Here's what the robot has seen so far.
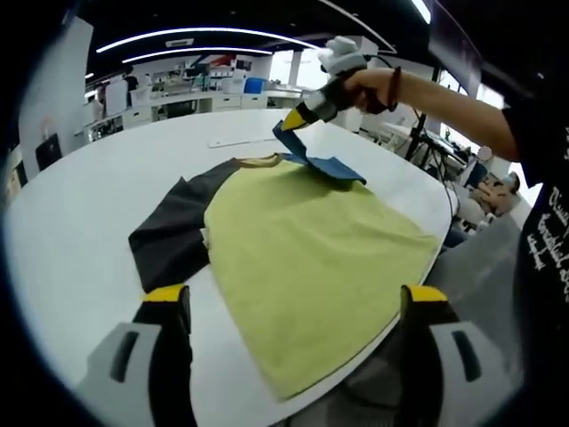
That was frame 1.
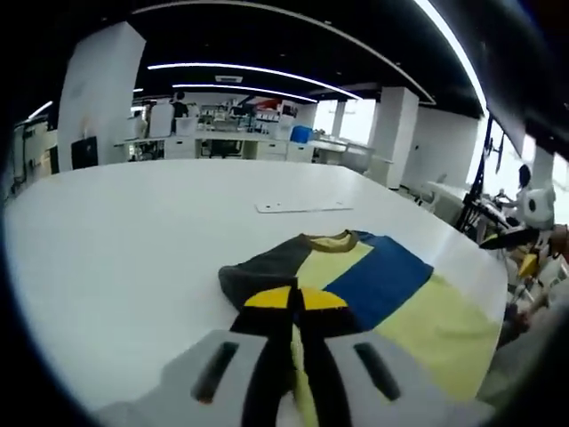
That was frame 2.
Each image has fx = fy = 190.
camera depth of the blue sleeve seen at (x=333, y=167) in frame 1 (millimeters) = 479
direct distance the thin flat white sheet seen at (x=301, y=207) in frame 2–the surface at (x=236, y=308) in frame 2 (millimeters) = 349
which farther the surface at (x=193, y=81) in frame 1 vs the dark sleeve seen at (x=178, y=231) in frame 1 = surface at (x=193, y=81) in frame 1
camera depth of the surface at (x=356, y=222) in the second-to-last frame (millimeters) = 317
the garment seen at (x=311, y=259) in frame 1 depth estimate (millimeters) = 244
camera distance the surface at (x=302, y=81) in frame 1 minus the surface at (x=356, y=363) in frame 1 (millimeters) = 4983
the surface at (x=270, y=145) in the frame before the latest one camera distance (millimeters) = 565
